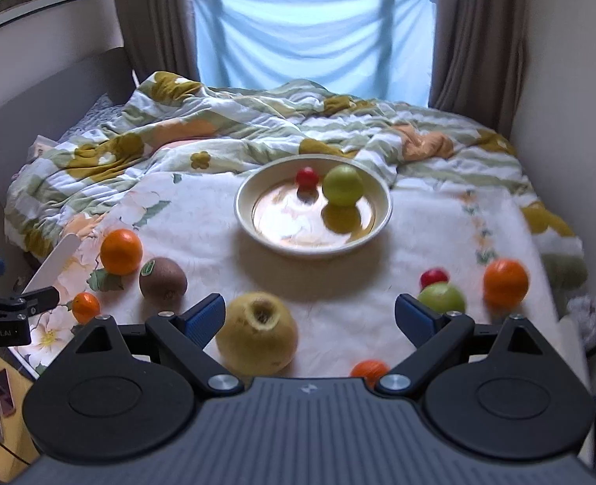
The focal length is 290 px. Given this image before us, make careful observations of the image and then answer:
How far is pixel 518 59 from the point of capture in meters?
0.81

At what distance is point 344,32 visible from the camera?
1175 mm

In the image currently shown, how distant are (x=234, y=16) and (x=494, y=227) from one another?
1.58m

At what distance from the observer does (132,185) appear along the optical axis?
2.642 ft

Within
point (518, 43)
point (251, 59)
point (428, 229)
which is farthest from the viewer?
point (251, 59)

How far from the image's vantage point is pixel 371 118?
98.3 centimetres

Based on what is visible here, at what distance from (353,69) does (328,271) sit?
1375mm

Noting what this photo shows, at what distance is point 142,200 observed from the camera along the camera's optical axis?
1.386 ft

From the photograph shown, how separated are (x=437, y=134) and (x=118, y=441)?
1032 millimetres

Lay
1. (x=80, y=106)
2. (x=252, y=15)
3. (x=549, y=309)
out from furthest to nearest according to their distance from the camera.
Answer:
(x=252, y=15)
(x=80, y=106)
(x=549, y=309)

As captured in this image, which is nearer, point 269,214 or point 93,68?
point 269,214

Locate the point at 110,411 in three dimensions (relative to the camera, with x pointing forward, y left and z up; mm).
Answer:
(42, 37, -34)

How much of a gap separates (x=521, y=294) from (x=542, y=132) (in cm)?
100.4

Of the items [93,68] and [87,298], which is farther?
[93,68]

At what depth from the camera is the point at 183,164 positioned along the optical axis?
0.79 m

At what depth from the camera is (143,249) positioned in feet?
1.14

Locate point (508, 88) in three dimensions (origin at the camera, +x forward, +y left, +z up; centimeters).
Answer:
(93.5, -95.5, 68.9)

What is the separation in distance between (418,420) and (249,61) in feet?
5.60

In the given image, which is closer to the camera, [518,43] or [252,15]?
[518,43]

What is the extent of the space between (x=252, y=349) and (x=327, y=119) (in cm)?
101.5

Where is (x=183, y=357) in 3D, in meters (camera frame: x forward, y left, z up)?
(0.068, 0.030, -0.030)

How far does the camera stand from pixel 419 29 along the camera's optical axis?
107.2 cm

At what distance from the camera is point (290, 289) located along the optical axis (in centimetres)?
30.2
